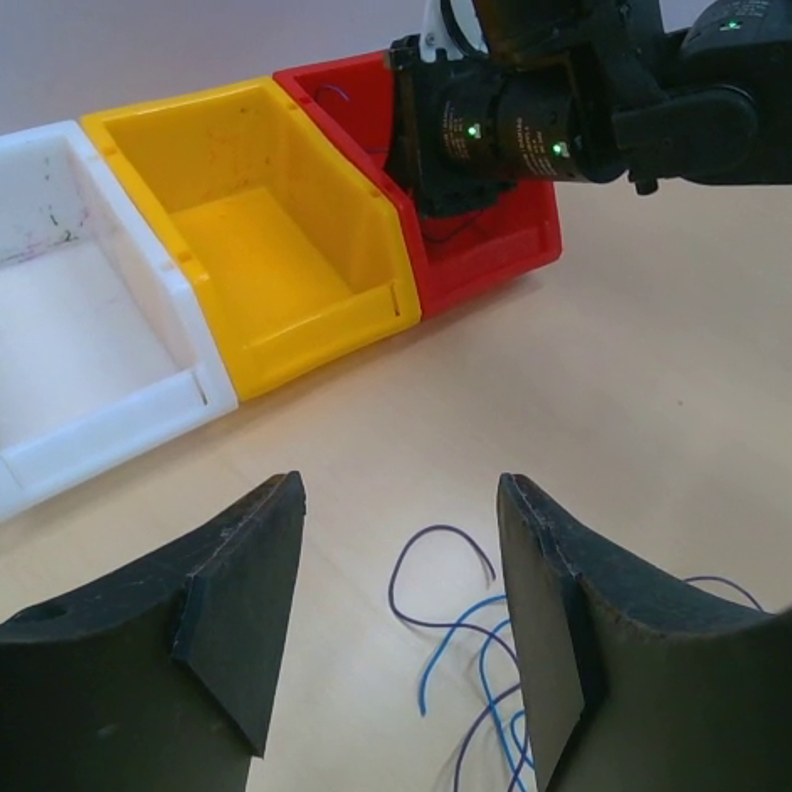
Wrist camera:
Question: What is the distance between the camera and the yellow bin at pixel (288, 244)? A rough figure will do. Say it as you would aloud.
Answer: seventeen inches

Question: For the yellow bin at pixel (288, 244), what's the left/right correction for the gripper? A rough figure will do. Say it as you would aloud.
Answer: left by three inches

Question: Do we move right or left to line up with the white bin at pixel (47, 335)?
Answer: left

